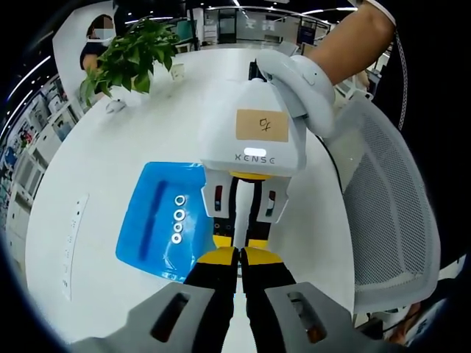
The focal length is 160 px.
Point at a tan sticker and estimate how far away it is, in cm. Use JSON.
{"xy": [262, 125], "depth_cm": 7.3}
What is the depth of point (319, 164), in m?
0.305
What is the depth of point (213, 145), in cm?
7.8
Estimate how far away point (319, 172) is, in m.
0.293
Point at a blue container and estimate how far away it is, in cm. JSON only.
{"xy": [146, 248], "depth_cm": 19.8}
